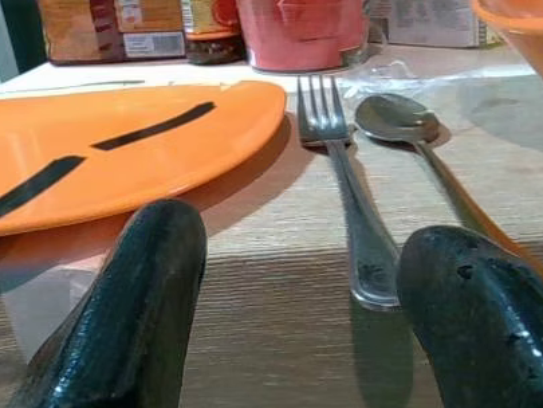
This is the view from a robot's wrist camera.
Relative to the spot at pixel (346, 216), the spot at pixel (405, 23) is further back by 33.9 centimetres.
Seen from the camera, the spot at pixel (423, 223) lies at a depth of 19.3 centimetres.
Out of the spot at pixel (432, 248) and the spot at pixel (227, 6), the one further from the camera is the spot at pixel (227, 6).
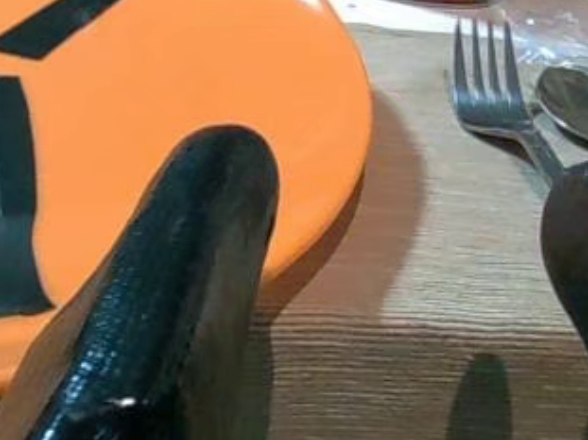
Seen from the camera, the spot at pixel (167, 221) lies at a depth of 7.6 centimetres.
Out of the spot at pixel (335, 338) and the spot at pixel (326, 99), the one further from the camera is the spot at pixel (326, 99).
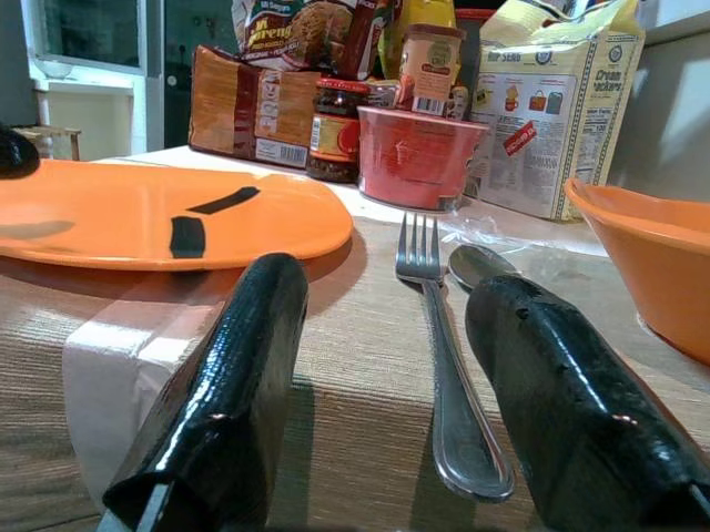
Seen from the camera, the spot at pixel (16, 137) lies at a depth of 19.2 centimetres.
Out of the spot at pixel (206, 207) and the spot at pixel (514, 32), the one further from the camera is the spot at pixel (514, 32).
